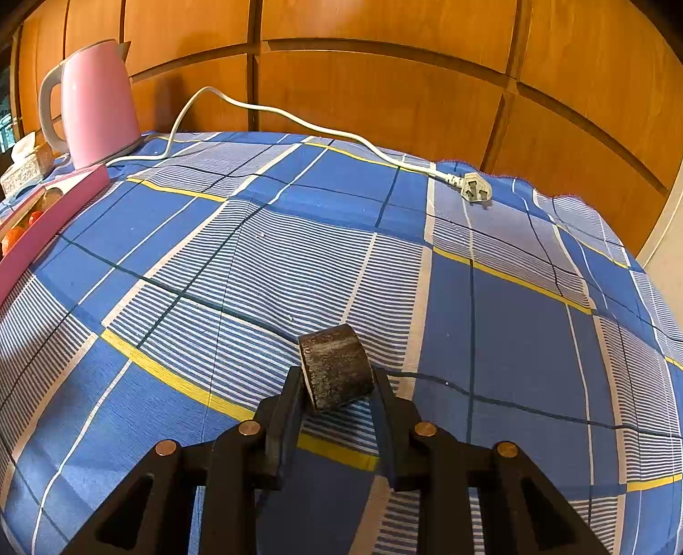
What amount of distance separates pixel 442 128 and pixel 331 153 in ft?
0.559

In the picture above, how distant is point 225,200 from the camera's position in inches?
9.03

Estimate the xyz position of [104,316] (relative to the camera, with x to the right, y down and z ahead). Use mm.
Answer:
(-147, 20, 125)

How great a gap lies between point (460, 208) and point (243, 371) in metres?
0.249

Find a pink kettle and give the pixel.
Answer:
(98, 103)

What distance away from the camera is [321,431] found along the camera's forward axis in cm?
10.1

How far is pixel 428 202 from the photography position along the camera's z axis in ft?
0.849

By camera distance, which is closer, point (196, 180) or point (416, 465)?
point (416, 465)

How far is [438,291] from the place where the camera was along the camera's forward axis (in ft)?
0.555

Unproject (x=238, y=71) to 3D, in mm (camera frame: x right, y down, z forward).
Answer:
(-168, -351, 351)

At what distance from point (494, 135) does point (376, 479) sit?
0.424 meters

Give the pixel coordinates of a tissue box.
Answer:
[26,165]

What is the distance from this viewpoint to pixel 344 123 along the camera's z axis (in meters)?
0.380

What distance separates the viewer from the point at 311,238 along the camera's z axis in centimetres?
19.6

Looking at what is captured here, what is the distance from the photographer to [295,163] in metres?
0.290

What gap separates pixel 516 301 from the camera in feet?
0.563

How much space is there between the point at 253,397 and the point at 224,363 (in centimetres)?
2.3

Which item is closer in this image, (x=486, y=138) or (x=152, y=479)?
(x=152, y=479)

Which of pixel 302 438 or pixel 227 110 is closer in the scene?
pixel 302 438
